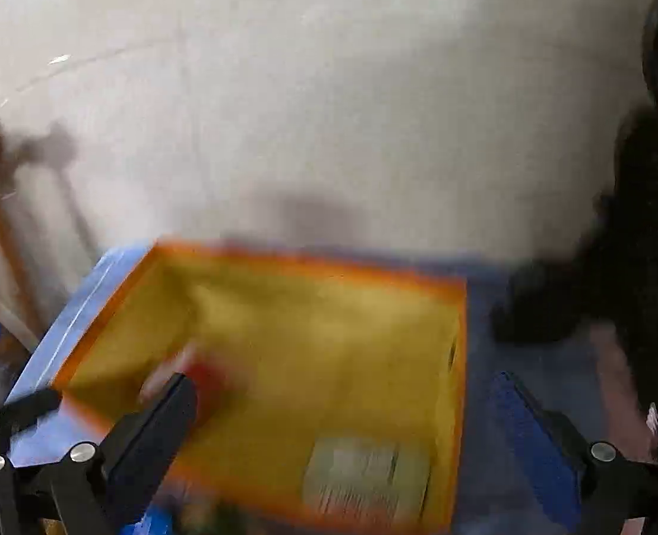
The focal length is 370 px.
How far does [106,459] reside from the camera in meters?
0.06

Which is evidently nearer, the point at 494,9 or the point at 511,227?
the point at 494,9

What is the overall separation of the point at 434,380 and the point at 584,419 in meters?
0.18

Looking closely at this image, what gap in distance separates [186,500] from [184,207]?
369mm

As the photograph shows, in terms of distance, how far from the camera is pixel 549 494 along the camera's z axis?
0.06 metres

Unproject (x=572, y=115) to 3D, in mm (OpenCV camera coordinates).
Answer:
(256, -162, 299)

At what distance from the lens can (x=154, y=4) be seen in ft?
0.95

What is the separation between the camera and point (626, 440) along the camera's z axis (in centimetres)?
26.6

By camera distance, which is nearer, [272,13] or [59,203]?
[272,13]

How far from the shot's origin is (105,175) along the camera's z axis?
462 millimetres

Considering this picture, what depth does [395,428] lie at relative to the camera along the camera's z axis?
1.059ft

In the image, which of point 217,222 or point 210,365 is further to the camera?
point 217,222

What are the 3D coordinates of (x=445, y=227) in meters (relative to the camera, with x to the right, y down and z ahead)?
(0.140, -0.048, 0.425)

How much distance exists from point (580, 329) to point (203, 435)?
1.513ft

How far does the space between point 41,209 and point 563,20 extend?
0.84 m

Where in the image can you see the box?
[439, 295]

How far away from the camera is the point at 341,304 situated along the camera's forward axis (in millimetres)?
373

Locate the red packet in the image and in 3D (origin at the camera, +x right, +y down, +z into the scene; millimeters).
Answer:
(213, 384), at (-121, 121, 353)

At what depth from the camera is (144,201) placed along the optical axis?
481mm
